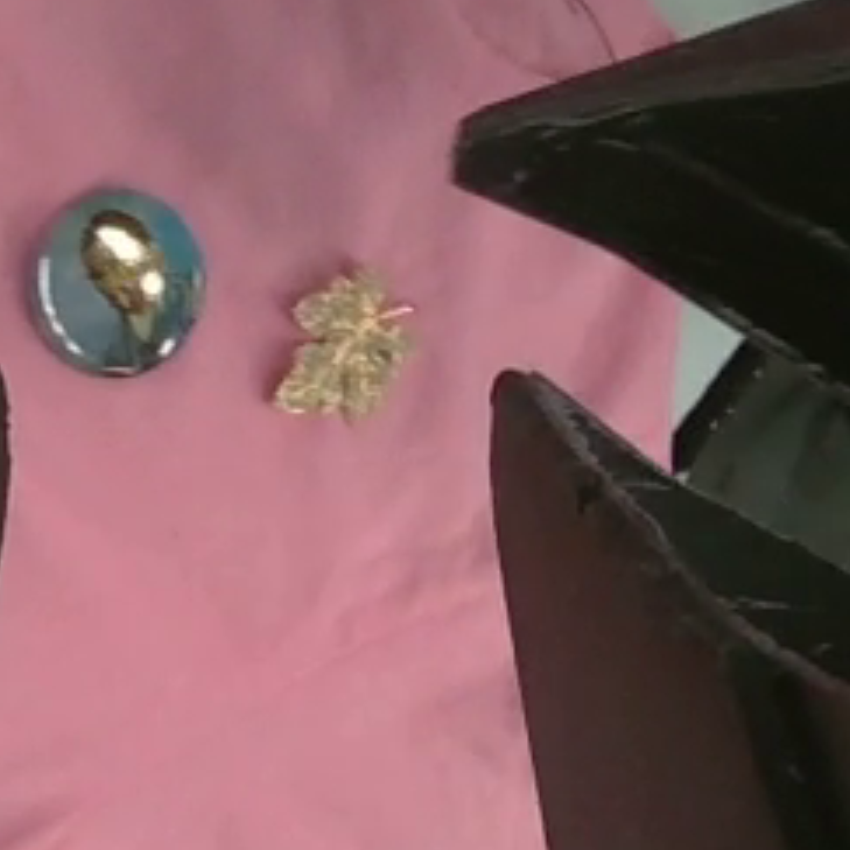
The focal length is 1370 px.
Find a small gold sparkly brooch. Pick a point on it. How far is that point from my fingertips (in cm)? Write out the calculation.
Where the fingertips would meet: pixel (243, 397), depth ~ 14.9 cm
Small gold sparkly brooch: pixel (355, 355), depth ~ 34.7 cm
Forward = object depth - fingertip depth = 34.7 - 14.9 = 19.8 cm
Right of the fingertips ~ 2.6 cm
Down from the fingertips ~ 1.3 cm
Distance = sqrt(forward**2 + right**2 + down**2) = sqrt(19.8**2 + 2.6**2 + 1.3**2) = 20.0 cm
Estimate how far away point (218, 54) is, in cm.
33.6
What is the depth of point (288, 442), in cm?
33.9
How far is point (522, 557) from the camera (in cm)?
12.9
